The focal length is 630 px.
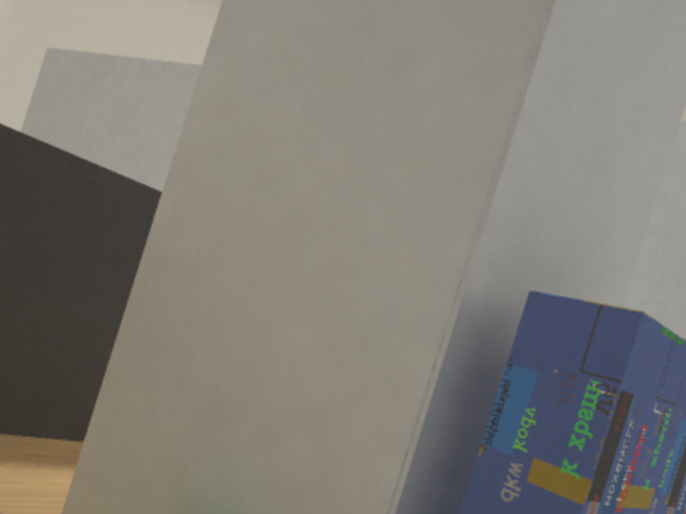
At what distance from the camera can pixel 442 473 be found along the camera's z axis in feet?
1.282

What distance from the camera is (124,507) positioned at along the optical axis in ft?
1.548

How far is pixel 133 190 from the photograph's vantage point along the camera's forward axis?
856 mm

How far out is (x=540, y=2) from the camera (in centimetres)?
39.0

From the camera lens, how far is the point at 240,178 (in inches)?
19.53

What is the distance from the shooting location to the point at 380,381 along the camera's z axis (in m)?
0.378

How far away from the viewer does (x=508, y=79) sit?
388 millimetres

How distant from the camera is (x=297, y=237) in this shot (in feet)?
1.464
